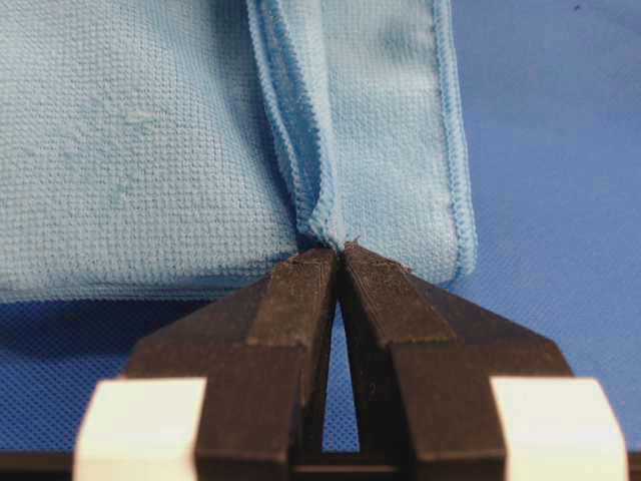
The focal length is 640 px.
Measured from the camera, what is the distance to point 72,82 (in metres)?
0.180

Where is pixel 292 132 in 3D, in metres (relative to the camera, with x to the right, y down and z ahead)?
(-0.004, -0.028, 0.173)

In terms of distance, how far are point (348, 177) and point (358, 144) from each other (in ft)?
0.041

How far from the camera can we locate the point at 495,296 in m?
0.199

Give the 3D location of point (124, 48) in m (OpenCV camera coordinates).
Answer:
(-0.053, -0.054, 0.181)

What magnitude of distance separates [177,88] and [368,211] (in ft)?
0.210

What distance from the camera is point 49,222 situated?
17.0 cm

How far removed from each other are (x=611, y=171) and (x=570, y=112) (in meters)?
0.026

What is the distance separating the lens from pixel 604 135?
22.4 centimetres

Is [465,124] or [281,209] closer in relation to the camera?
[281,209]

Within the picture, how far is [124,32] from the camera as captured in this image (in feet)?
0.599

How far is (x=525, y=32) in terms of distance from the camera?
237mm

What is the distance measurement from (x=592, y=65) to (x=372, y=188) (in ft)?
0.363

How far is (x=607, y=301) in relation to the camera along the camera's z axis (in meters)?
0.202

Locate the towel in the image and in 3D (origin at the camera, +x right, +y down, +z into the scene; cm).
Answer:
(309, 199), at (0.0, -1.0, 16.8)

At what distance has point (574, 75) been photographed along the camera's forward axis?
232 millimetres
